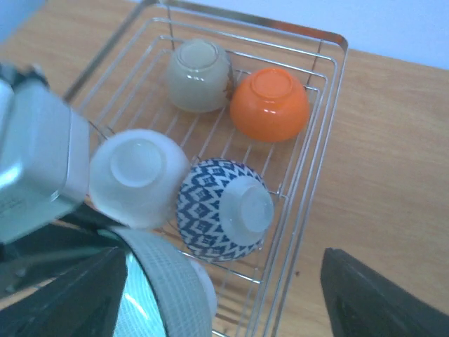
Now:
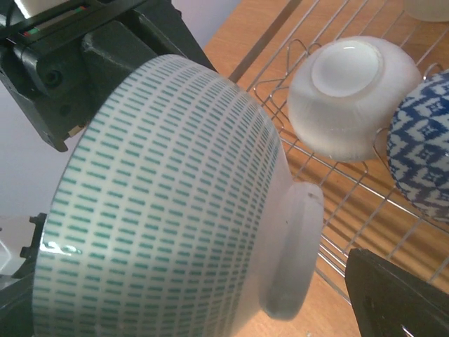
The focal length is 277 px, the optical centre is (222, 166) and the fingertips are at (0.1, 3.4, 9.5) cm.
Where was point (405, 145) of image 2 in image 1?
[188, 221]
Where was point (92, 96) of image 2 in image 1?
out of view
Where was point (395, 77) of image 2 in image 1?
[173, 167]
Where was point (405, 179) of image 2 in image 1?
[192, 243]
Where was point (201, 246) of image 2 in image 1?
out of view
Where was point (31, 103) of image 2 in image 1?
out of view
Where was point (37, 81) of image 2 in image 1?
out of view
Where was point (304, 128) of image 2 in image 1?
[107, 206]
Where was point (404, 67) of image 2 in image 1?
[177, 157]
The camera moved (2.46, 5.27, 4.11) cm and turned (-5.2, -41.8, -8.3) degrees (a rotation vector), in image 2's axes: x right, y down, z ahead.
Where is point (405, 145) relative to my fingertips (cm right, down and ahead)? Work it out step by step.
In image 1: (188, 221)
Lens distortion: small
Corrected for the turn = (188, 221) rotated by (5.2, 41.8, 8.3) degrees = (404, 213)
Parallax in y = 213 - 145 = 68 px
Pixels from centre = 213 - 166 = 47 px
Depth = (focal length * move down - pixels from centre * move ahead) / parallax = (277 * 5.27 - 47 * 4.11) / 68 = (1459.79 - 193.17) / 68 = 1266.62 / 68 = 18.6 cm
Right of the camera = (x - centre x) * depth / focal length = (405 - 222) * 18.6 / 277 = 12.3 cm
Down from the camera = (y - centre y) * depth / focal length = (145 - 166) * 18.6 / 277 = -1.4 cm
From the fingertips = (right, down, depth) - fingertips = (12.3, -1.4, 18.6) - (0.1, 3.4, 9.5) = (12.2, -4.8, 9.1) cm
Between the fingers? no
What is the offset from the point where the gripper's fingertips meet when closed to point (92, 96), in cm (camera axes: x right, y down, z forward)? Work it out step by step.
In image 1: out of view, so can't triangulate
Depth ≈ 14.1 cm
Right of the camera = (x - centre x) * depth / focal length = (92 - 222) * 14.1 / 277 = -6.6 cm
Down from the camera = (y - centre y) * depth / focal length = (96 - 166) * 14.1 / 277 = -3.6 cm
From the fingertips = (right, down, depth) - fingertips = (-6.6, -3.6, 14.1) - (0.1, 3.4, 9.5) = (-6.7, -7.0, 4.6) cm
Between the fingers? no
